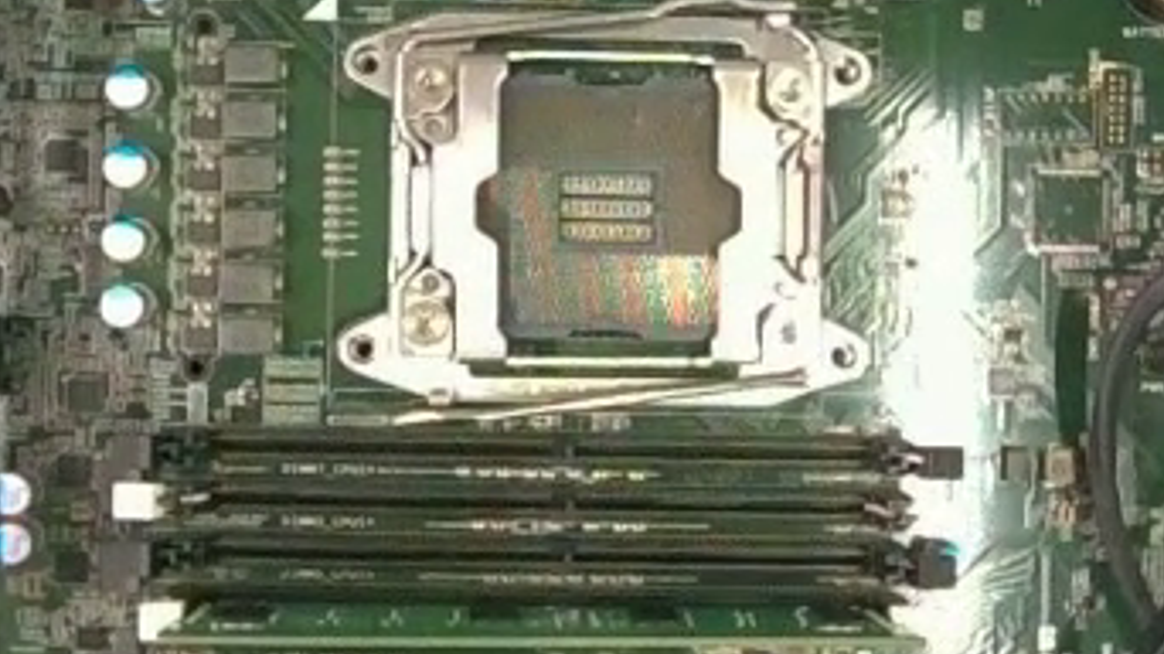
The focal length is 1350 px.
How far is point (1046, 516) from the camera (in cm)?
27.1
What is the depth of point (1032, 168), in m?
0.271
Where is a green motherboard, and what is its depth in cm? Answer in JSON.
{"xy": [427, 110], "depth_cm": 26.2}
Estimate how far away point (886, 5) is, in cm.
27.0
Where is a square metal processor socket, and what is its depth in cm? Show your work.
Location: (610, 172)
Opposite edges: (391, 204), (820, 200)
Apparent size = sqrt((820 - 391)**2 + (204 - 200)**2) = 429 px
True size ~ 8.5 cm
Depth = focal length * true size / apparent size = 1350 * 8.5 / 429 = 26.7 cm
